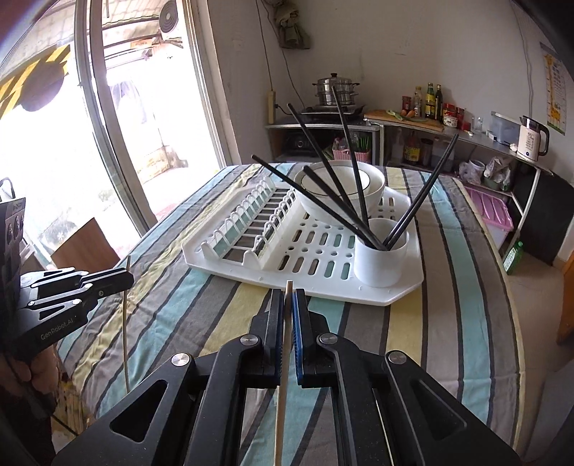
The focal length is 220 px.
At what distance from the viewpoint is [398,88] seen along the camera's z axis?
109.2 cm

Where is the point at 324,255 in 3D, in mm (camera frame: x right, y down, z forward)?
(57, 22, 323)

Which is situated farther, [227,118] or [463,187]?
[227,118]

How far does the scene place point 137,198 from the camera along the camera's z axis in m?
0.889

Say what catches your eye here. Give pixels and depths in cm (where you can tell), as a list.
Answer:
- pale chopstick (283, 376)
- rack (323, 257): 32.0 cm

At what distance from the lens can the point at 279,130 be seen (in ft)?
4.670

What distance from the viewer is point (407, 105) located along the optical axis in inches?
43.54

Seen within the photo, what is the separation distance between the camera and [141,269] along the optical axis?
37.0 cm

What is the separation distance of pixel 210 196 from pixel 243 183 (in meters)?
0.096

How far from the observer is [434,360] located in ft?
0.580

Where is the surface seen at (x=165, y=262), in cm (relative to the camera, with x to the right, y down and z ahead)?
(-22.8, 4.3, 37.5)

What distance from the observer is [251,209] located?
452 mm

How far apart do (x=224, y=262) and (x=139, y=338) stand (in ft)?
0.608

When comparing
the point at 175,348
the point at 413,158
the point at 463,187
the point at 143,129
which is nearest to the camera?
the point at 175,348

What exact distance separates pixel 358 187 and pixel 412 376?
22.5 cm

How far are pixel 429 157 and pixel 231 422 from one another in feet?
5.308

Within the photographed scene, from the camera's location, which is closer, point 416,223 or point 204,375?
point 204,375

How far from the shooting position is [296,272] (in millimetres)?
303
